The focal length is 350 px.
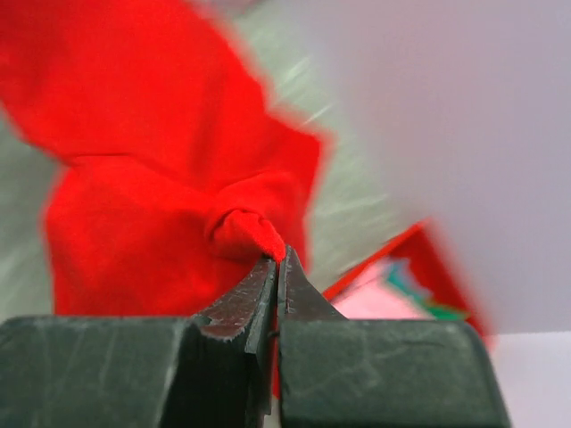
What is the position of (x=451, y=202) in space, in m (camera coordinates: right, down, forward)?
(0.316, -0.019, 0.697)

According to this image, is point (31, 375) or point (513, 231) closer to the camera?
point (31, 375)

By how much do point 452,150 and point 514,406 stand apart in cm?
43.5

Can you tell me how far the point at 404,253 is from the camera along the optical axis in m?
0.739

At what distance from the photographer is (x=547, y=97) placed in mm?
519

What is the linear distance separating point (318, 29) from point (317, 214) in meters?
0.412

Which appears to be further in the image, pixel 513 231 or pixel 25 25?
pixel 513 231

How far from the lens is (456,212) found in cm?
69.7

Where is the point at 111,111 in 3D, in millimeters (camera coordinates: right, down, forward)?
(-138, -78, 266)

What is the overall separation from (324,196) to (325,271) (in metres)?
0.147

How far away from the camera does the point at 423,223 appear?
0.753 metres

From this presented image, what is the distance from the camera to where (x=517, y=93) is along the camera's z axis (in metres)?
0.544

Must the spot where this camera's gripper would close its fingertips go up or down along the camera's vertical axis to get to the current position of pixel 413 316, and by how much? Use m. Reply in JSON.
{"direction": "down", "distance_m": 0.162}

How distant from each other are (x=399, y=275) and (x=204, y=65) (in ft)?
1.749

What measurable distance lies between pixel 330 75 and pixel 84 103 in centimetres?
61.5

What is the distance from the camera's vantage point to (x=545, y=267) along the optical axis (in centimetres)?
61.2

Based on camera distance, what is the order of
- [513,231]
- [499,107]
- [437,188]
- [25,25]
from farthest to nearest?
1. [437,188]
2. [513,231]
3. [499,107]
4. [25,25]

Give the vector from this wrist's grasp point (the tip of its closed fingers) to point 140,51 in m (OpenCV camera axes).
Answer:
(-0.115, -0.146, 0.126)

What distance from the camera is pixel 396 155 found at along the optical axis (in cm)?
74.4

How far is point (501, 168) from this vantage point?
1.977 feet

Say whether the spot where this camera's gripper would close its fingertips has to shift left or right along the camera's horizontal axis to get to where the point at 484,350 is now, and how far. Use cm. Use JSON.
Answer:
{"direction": "right", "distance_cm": 2.3}

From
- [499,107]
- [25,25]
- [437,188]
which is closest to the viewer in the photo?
[25,25]

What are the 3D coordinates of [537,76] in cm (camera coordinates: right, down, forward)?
(36.5, -20.3, 51.7)

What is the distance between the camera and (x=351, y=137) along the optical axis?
0.778m

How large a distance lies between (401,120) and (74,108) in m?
0.595

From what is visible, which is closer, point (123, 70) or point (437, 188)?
point (123, 70)

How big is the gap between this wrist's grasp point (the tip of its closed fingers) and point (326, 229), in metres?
0.521
